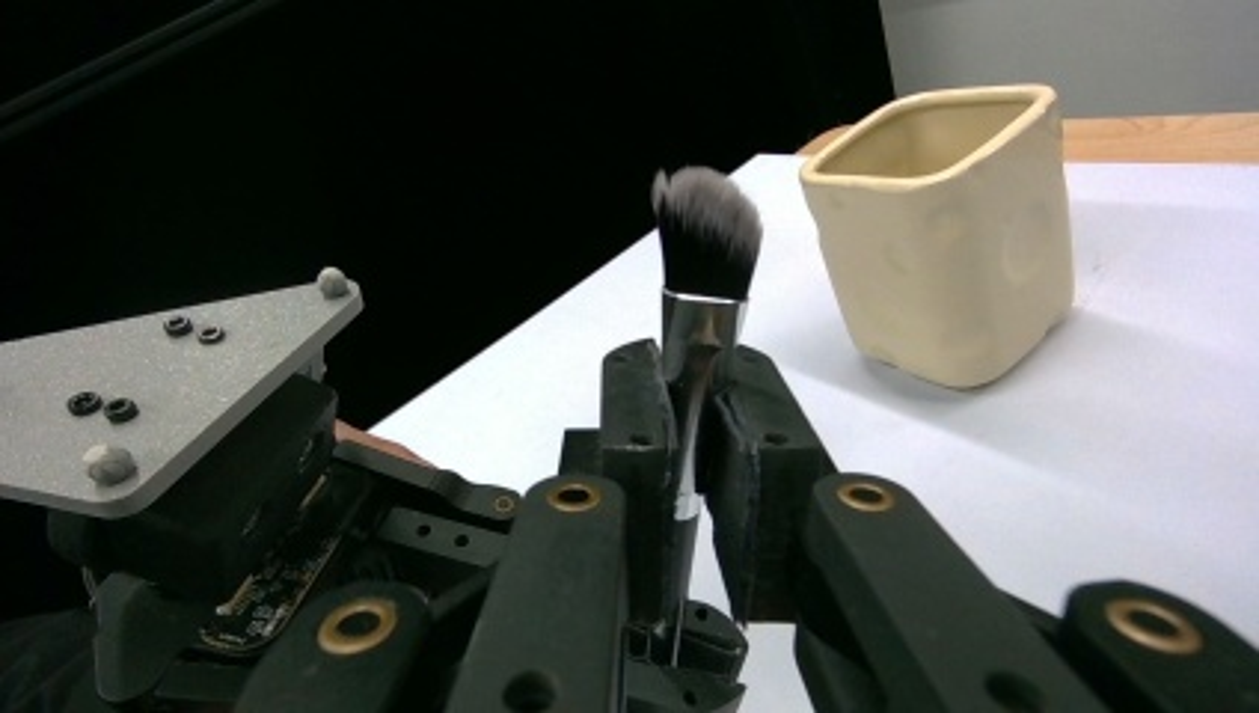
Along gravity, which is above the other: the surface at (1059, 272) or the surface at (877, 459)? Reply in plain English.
It's the surface at (1059, 272).
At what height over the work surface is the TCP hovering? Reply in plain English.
The tips are 15.2 centimeters up.
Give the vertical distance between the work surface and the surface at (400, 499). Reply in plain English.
Its height is 13.3 centimeters.
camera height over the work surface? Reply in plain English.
It's 21.8 centimeters up.
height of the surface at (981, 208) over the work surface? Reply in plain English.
Its height is 8.9 centimeters.
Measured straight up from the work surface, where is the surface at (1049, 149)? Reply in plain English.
Its height is 9.0 centimeters.
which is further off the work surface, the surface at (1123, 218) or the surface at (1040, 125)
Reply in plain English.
The surface at (1040, 125) is higher.
